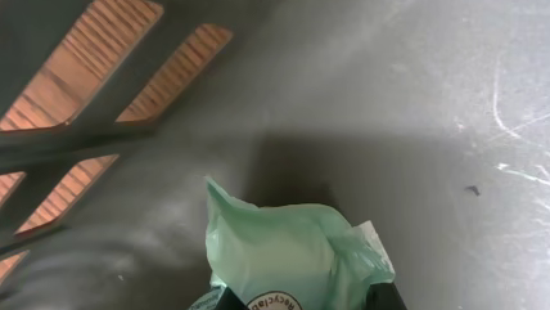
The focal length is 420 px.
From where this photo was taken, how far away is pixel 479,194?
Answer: 9.6 centimetres
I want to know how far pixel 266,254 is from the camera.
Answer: 7.6 centimetres
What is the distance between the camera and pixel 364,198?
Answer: 10.3 centimetres
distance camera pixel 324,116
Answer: 10.1 centimetres
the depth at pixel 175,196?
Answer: 10.9 centimetres
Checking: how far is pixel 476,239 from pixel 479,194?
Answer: 1.2 centimetres
